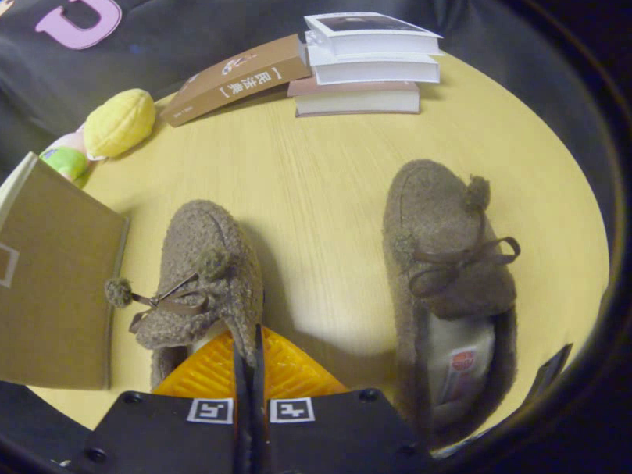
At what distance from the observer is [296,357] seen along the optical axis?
0.108 metres

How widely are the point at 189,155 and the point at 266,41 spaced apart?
50.9 centimetres

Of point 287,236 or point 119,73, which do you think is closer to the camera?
point 287,236

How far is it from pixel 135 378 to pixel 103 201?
34.4cm

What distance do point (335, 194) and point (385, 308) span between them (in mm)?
133

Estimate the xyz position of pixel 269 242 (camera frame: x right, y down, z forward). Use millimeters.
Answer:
(-44, 6, 245)

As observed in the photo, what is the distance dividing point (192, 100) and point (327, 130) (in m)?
0.230

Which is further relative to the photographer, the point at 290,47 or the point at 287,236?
the point at 290,47

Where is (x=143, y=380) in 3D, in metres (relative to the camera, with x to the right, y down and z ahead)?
(-0.167, 0.180, 0.182)

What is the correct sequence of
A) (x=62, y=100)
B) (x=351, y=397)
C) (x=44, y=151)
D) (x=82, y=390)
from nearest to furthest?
(x=351, y=397) → (x=82, y=390) → (x=44, y=151) → (x=62, y=100)

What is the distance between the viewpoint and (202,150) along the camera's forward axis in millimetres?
321

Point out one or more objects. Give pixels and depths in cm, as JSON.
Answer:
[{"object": "table", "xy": [324, 175], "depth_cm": 26.8}]

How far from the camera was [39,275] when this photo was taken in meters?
0.130

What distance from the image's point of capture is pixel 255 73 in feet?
0.941

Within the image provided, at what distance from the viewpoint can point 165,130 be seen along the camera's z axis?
370mm

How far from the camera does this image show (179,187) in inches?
11.88

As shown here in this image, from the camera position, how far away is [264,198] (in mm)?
269

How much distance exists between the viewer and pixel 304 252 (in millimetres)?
235
